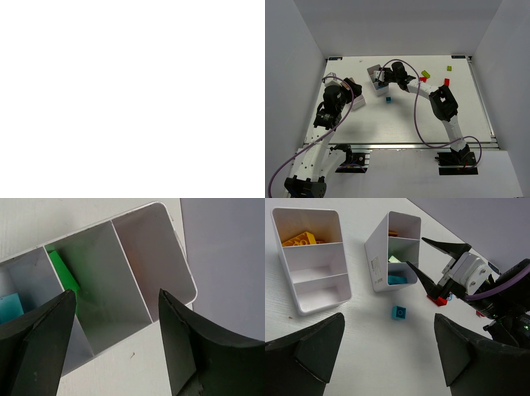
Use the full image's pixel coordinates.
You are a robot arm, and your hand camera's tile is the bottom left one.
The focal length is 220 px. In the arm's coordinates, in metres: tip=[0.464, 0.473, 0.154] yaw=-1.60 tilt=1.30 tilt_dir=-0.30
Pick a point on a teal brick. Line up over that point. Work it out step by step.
Teal brick: pixel (3, 307)
Where the gripper would land: (36, 310)
Gap right in the picture: about -0.042 m
Gap up in the picture: about -0.004 m
Picture right, in the arm's axes = (cos(yaw), sin(yaw)) = (cos(-1.60), sin(-1.60)) = (-0.029, -1.000)
Picture up, in the arm's axes = (-sin(yaw), cos(yaw)) = (1.000, -0.029)
Move = gap right * picture right + gap up * picture up = -0.042 * (-0.029, -1.000) + (-0.004) * (1.000, -0.029) = (-0.003, 0.042) m
Target = tip + move = (0.464, 0.473) + (-0.003, 0.042) = (0.461, 0.515) m
Length of the move = sqrt((-0.003)^2 + 0.042^2) = 0.042 m
Already lined up (within 0.02 m)? 0.042 >= 0.02, so no
